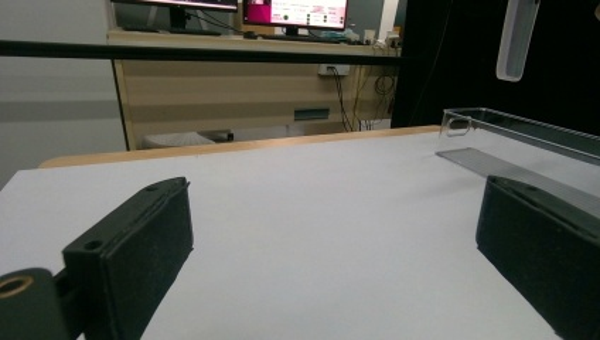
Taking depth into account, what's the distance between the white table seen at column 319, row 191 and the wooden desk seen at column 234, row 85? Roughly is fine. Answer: 1215mm
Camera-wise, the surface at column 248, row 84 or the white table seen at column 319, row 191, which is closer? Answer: the white table seen at column 319, row 191
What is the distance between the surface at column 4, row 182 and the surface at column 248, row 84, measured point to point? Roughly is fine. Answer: 1055mm
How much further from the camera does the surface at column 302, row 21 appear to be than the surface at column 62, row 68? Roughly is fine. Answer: 652mm
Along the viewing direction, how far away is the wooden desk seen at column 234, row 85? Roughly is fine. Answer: 1450mm
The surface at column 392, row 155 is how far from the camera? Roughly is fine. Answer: 493mm
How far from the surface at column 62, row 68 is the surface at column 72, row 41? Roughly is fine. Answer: 109mm
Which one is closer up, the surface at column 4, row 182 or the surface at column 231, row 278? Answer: the surface at column 231, row 278
